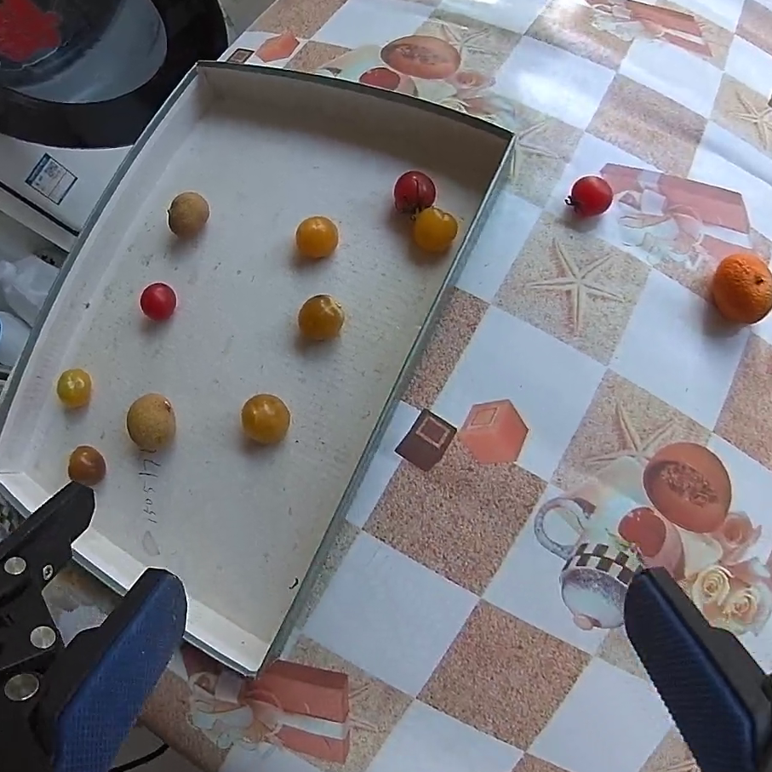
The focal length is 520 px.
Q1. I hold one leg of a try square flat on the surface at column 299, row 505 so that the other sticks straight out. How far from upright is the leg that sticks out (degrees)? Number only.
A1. 2

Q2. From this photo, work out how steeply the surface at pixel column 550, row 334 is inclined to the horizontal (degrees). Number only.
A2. 0

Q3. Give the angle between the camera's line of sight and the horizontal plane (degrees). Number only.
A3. 77

